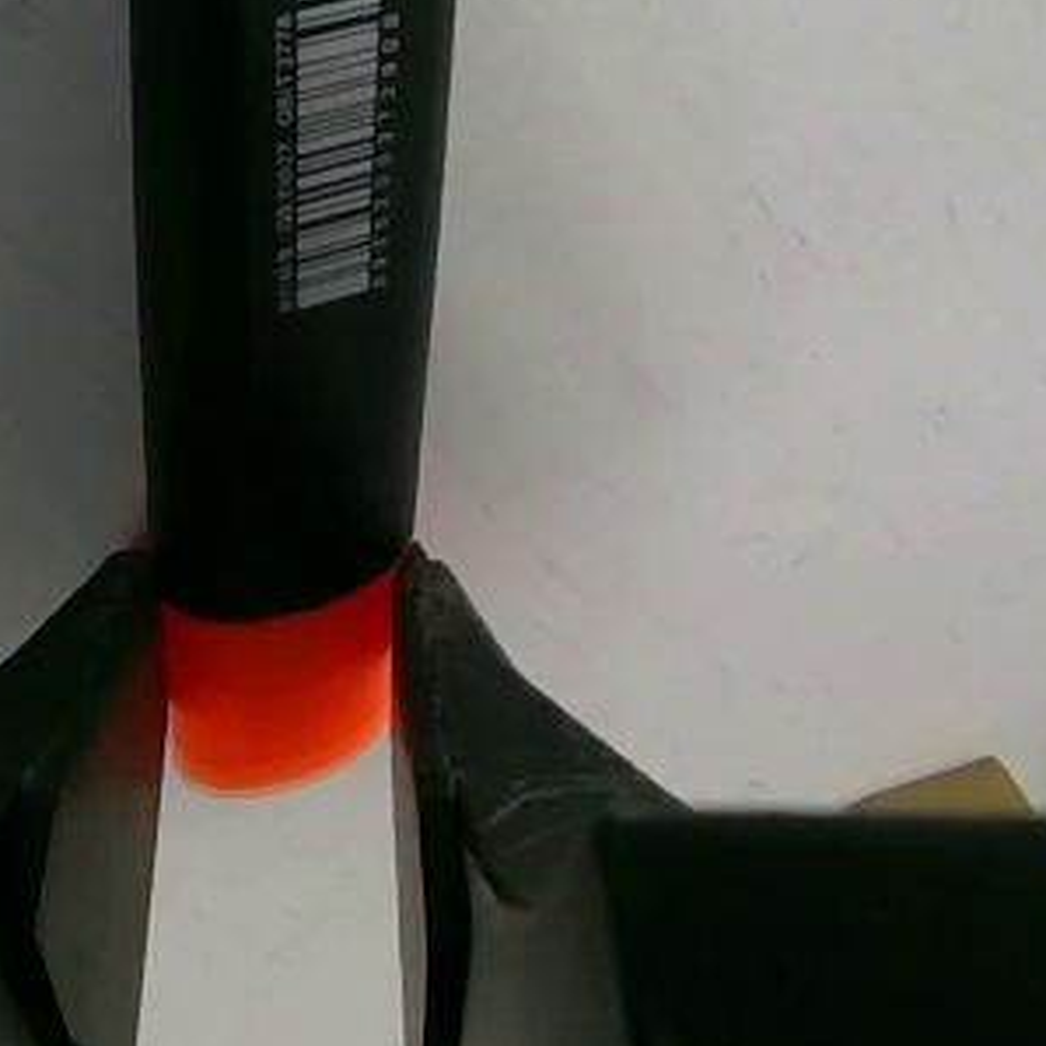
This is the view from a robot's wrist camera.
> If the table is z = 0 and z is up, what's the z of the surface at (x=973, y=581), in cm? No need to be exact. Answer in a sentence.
Relative to the table, the height of the surface at (x=973, y=581) is 0 cm.
